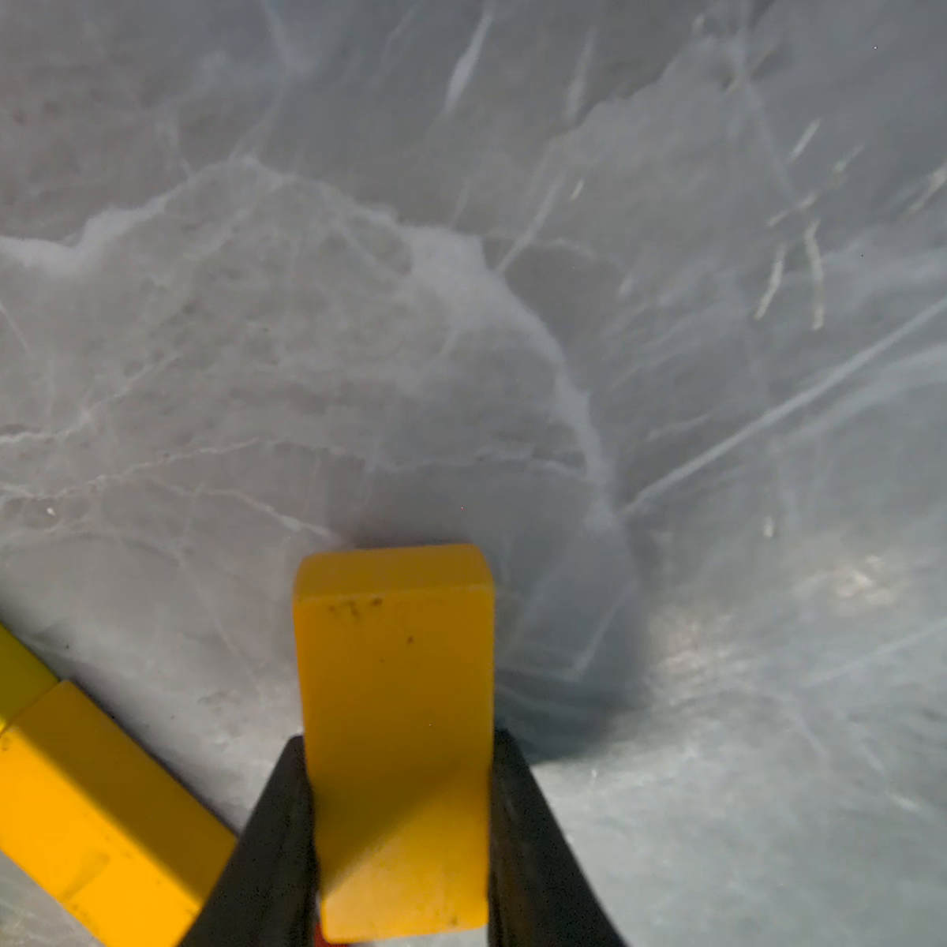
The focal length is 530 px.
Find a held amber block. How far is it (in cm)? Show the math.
Pixel: (391, 657)
Endpoints: (304, 750), (493, 735)
Size in the image = sqrt((493 - 304)^2 + (750 - 735)^2) = 190 px
Actual size ≈ 2.9 cm
Distance from the camera = focal length * actual size / size in the image = 530 * 2.9 / 190 = 8.1 cm
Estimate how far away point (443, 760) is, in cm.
8.2
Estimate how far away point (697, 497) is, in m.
0.081
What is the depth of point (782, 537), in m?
0.080
